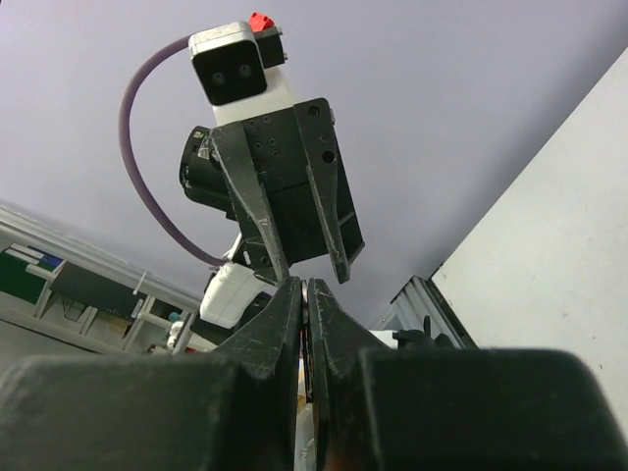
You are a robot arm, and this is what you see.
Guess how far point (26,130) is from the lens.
26.5 inches.
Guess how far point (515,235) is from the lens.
27.6 inches.
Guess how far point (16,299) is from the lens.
100.1 inches.
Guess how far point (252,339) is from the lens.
3.3 inches.
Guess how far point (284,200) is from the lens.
10.1 inches.
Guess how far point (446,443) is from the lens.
1.1 inches.
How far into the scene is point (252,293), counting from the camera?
19.7 inches.
